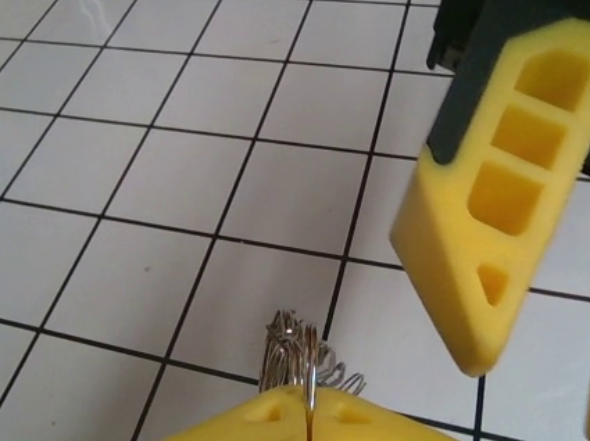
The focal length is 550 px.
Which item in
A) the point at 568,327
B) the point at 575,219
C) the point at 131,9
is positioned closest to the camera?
the point at 568,327

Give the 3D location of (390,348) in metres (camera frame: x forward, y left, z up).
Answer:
(0.351, -0.061, -0.082)

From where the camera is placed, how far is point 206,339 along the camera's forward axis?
0.37 m

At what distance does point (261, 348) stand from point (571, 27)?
300 mm

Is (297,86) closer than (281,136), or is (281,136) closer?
(281,136)

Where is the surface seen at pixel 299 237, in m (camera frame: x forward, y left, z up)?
(0.407, -0.003, -0.013)

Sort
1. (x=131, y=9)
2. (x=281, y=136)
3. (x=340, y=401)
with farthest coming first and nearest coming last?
(x=131, y=9), (x=281, y=136), (x=340, y=401)

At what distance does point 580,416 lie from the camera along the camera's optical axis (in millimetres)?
315

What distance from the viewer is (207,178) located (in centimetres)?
45.1

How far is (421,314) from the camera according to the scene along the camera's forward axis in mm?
362

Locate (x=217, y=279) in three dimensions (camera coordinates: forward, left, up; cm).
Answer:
(39.6, 5.6, -4.2)

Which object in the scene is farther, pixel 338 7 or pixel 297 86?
pixel 338 7

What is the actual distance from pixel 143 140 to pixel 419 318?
0.28 m

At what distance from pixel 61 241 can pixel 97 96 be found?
0.545 feet

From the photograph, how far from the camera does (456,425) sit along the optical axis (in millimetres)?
321

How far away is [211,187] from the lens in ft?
1.46

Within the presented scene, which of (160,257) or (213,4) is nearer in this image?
(160,257)

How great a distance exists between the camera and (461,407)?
326 mm

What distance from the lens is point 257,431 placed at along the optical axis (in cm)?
7.5

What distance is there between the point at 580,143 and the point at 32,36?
63.4 centimetres

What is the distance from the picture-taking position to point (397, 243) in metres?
0.12

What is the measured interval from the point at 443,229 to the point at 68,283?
374 mm
